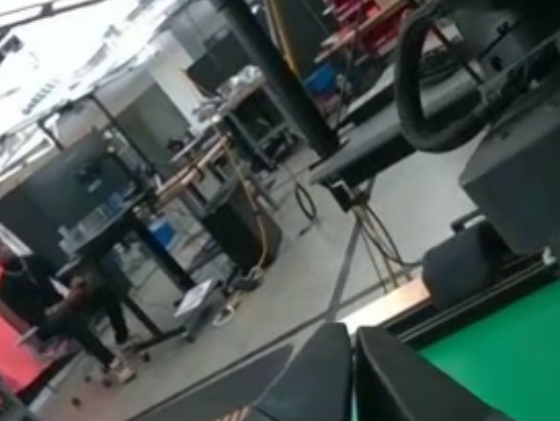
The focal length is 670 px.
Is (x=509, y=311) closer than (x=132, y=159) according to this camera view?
Yes

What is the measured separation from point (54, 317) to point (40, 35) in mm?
2152

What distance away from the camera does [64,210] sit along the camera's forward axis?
172.64 inches

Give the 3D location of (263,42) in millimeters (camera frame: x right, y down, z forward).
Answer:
(-28, -292, 1172)

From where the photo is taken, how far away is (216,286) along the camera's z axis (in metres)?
4.699

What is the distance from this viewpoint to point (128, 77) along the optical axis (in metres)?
5.388

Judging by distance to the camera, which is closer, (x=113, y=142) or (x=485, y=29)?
(x=485, y=29)

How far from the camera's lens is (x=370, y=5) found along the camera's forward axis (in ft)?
16.699

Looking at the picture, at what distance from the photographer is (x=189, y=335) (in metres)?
4.547

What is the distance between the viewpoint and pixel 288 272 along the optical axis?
4328 millimetres

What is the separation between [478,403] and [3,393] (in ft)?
16.455

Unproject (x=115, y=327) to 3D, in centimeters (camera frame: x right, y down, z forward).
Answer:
(-118.5, 84.8, 480.0)

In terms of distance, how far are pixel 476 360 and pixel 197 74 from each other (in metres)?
5.148

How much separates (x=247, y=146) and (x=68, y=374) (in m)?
2.400

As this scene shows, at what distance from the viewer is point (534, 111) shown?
0.712 feet

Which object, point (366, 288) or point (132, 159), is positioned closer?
point (366, 288)

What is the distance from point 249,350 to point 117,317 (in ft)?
4.880

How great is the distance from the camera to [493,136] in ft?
0.759

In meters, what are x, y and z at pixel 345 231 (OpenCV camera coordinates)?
(0.423, 0.134, 4.266)

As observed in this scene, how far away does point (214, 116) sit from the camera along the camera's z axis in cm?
561.7

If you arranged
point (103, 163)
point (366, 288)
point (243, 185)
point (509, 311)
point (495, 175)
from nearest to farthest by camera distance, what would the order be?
1. point (495, 175)
2. point (509, 311)
3. point (366, 288)
4. point (103, 163)
5. point (243, 185)

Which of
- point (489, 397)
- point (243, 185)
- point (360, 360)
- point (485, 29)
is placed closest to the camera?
point (360, 360)

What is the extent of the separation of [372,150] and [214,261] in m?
4.148
